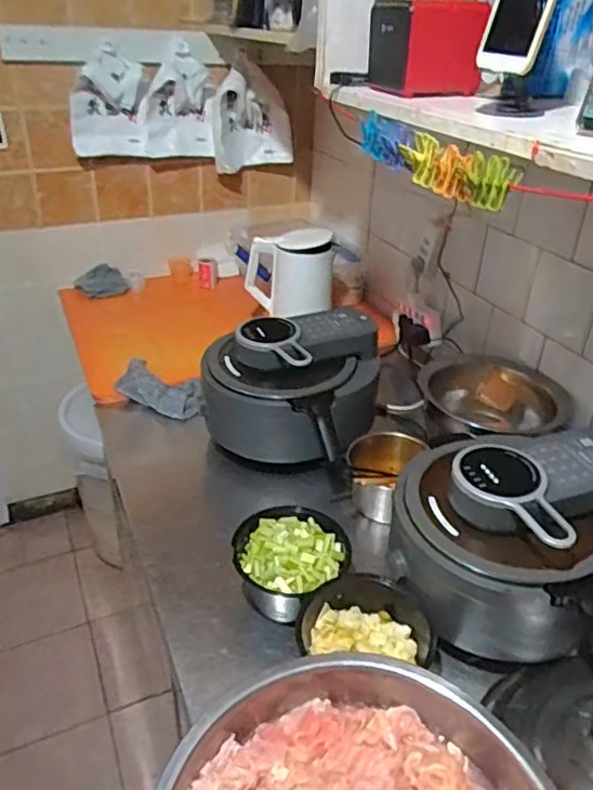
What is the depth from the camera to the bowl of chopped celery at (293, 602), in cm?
92.4
